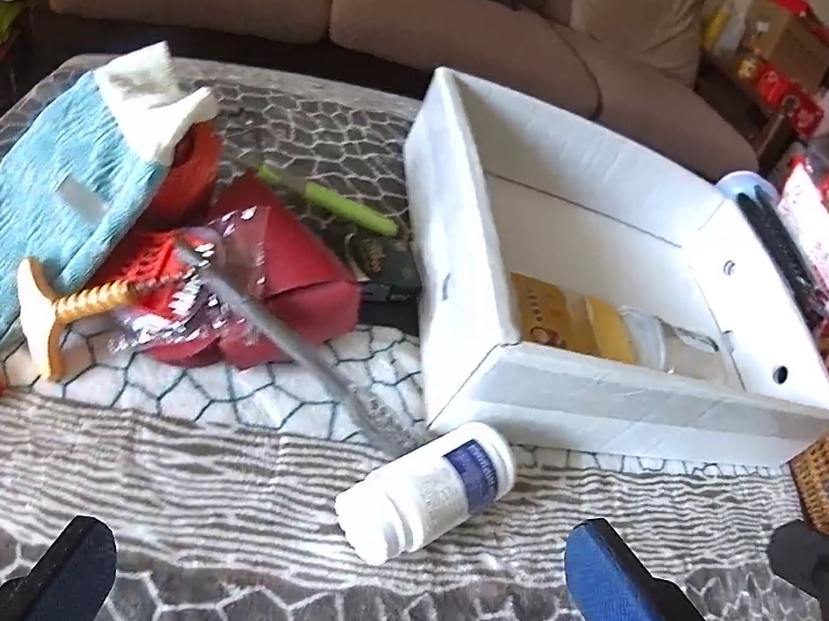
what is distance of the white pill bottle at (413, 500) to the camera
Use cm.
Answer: 25.5
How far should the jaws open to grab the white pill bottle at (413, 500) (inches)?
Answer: 1.8
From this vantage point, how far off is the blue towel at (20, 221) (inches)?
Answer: 11.7
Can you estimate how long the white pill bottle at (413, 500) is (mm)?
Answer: 100
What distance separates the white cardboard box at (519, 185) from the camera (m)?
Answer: 0.520
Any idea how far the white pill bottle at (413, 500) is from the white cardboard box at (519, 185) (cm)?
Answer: 39.9
